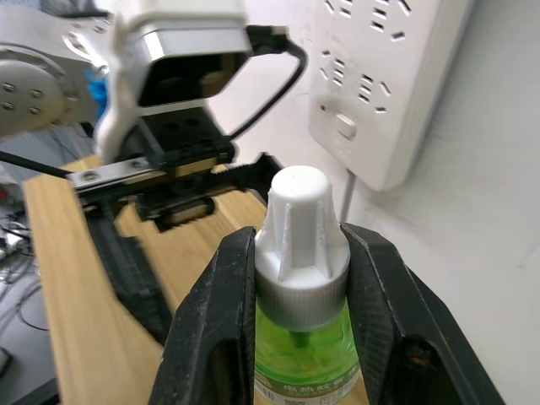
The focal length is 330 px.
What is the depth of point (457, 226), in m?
0.215
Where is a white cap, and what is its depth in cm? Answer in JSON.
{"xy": [302, 253], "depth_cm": 8.0}
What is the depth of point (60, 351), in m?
0.308
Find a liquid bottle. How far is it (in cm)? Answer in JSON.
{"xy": [306, 359], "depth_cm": 9.2}
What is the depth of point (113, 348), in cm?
30.7
